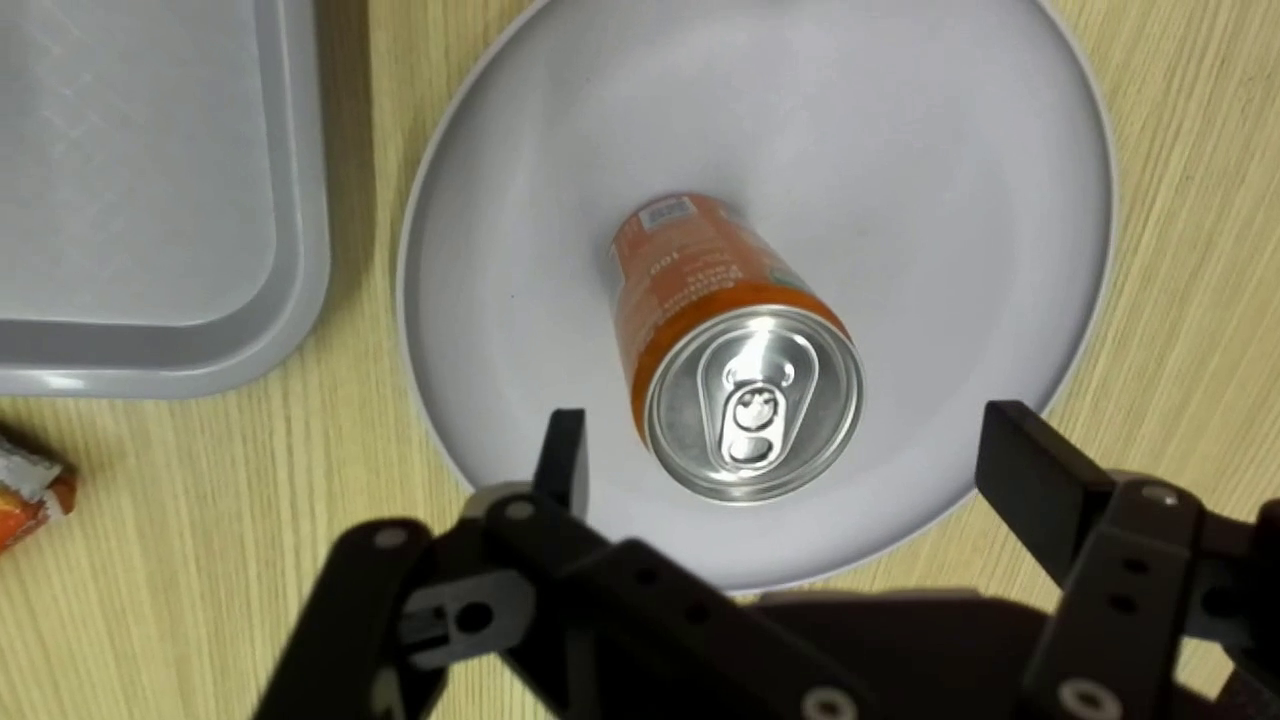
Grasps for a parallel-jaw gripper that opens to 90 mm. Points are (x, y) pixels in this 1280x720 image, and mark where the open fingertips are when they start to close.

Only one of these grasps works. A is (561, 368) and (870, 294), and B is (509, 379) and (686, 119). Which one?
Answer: A

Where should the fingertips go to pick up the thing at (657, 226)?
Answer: [[599, 416], [853, 281]]

